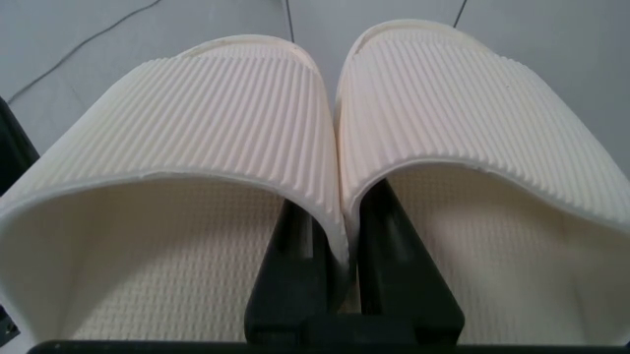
The image puts pixel column 559, row 87 at a depth of 0.276 m.
Comparing pixel column 266, row 46 and pixel column 241, row 28, the smaller distance from the camera belongs to pixel column 266, row 46.
Straight-line distance, pixel column 241, row 28 to pixel column 559, row 87: 1.024 m.
The image puts pixel column 227, row 29 at a depth of 1.096 m.
The depth of pixel column 267, row 29 is 1.072 m.
